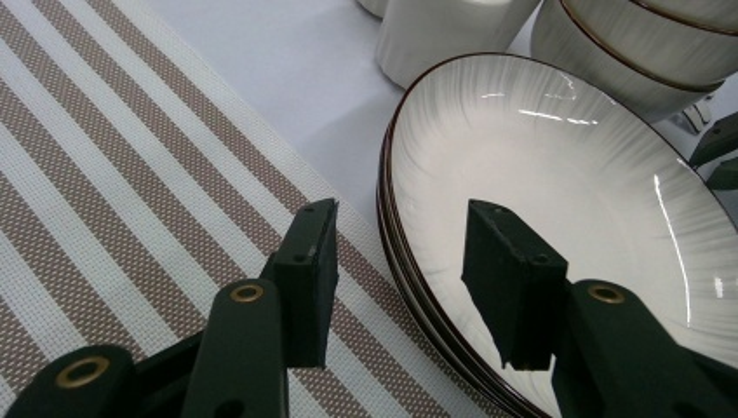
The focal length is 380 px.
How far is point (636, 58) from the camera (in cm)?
19.6
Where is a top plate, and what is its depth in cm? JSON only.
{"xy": [509, 134], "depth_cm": 21.3}
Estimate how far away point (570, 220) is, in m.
0.207
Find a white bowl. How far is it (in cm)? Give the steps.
Pixel: (564, 47)
Edge pixels: (534, 23), (688, 105)
Span in pixels = √((688 - 534)² + (105 - 23)²) = 174 px
Real span ≈ 10.0 cm
Distance = focal length · real span / span in pixels = 380 · 10.0 / 174 = 21.8 cm
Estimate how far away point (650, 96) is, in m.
0.207
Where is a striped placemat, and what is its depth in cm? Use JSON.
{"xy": [157, 187], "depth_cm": 16.8}
